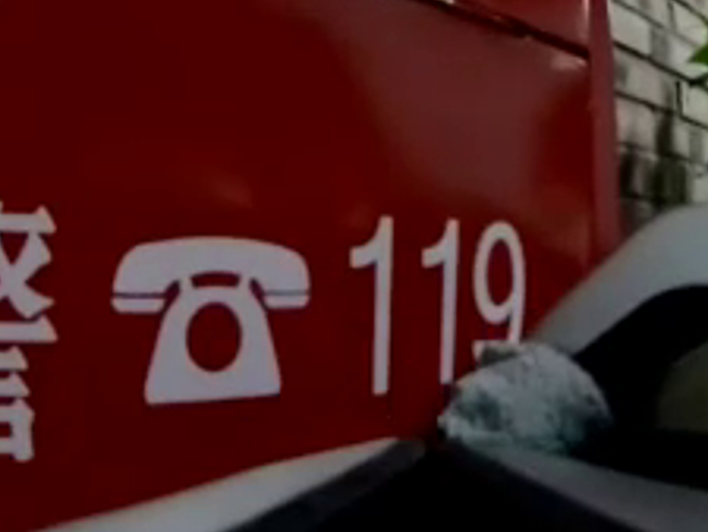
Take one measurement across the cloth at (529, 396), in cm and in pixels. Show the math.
True span: about 3.8 cm
Endpoints: (453, 390), (604, 402)
Span in the image = sqrt((604 - 453)^2 + (402 - 390)^2) = 151 px
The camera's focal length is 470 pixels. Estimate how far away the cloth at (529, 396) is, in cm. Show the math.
Depth = focal length * true span / span in the image = 470 * 3.8 / 151 = 11.8 cm
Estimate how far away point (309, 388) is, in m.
0.119
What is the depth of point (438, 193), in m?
0.143
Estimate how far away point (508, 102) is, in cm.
15.9
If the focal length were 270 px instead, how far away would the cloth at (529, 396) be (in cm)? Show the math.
Depth = focal length * true span / span in the image = 270 * 3.8 / 151 = 6.8 cm
